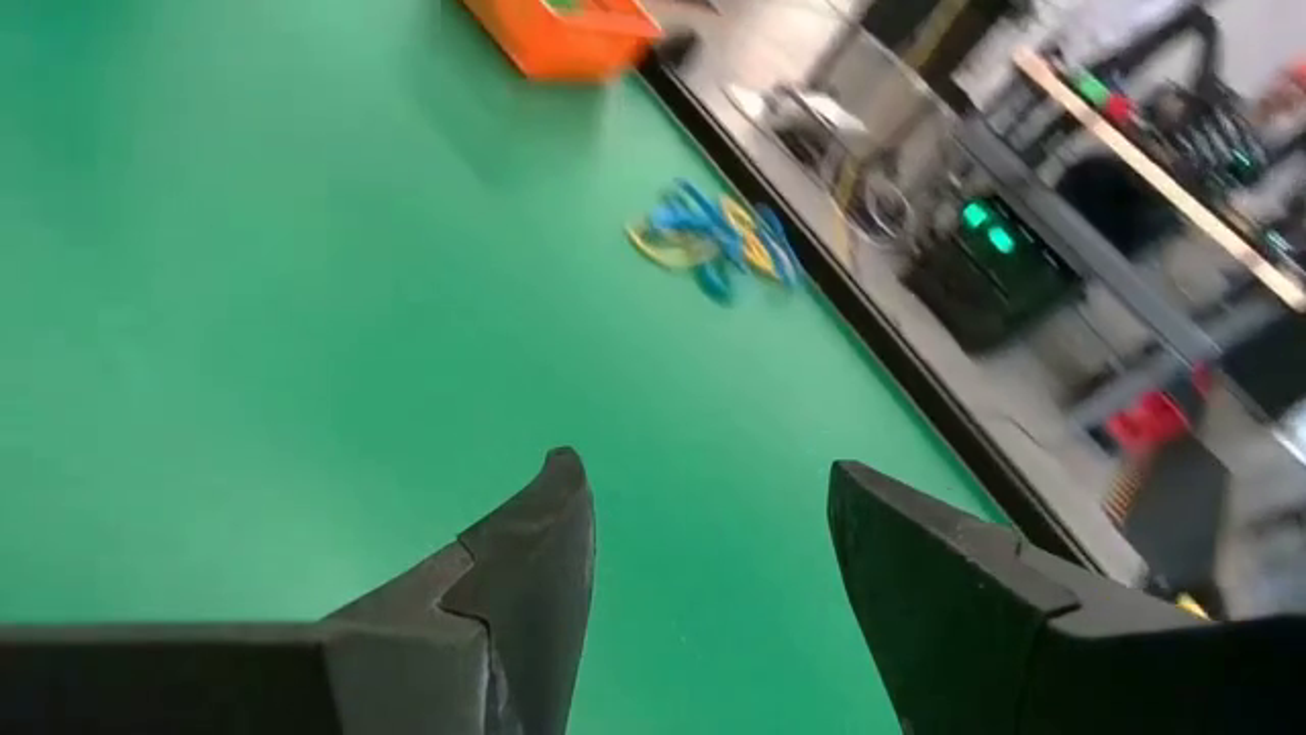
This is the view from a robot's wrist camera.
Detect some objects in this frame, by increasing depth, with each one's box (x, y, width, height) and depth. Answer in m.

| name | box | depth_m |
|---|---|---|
| red object | [1102, 92, 31, 33] | 2.429 |
| red object | [1104, 368, 110, 87] | 2.528 |

